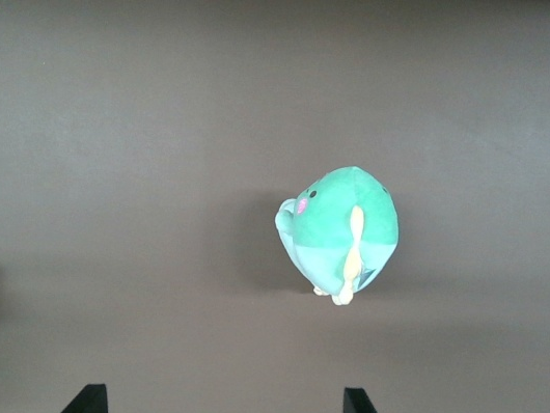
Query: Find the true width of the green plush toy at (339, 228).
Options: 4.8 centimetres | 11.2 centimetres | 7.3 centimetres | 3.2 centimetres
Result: 11.2 centimetres
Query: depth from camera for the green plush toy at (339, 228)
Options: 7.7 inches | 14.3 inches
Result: 14.3 inches
